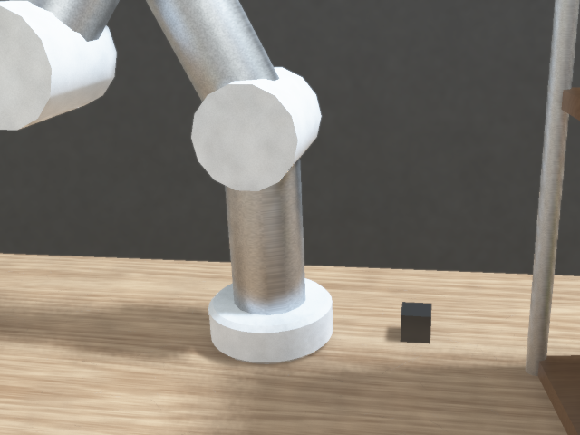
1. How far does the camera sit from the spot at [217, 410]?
Looks like 50.5 cm.
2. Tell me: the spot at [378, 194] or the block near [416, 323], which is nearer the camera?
The block near [416, 323] is closer.
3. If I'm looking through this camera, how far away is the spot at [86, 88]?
I'd estimate 49.1 cm.
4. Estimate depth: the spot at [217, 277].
It's roughly 72.8 cm from the lens.
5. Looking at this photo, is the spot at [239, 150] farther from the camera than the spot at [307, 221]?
No
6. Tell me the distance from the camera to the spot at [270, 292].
Roughly 56.1 cm from the viewpoint.
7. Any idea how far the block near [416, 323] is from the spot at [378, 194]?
My estimate is 44.8 cm.
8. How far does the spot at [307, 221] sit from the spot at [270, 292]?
Close to 48.7 cm.
